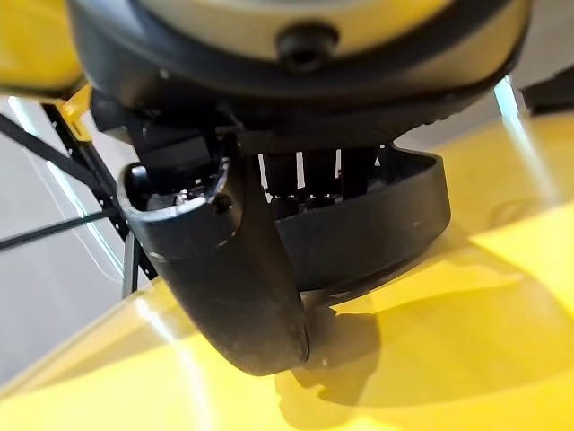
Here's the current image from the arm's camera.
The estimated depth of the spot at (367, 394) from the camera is 7.2 centimetres.
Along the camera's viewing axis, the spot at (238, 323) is 6.2 centimetres out.
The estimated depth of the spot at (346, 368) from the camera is 8.4 centimetres.
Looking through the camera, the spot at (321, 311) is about 12.1 centimetres away.
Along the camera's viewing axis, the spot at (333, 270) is 10.0 centimetres out.
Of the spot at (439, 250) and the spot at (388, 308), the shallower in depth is the spot at (388, 308).
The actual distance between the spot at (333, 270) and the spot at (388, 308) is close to 2.6 centimetres.
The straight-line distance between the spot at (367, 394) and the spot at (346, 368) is 1.3 centimetres.
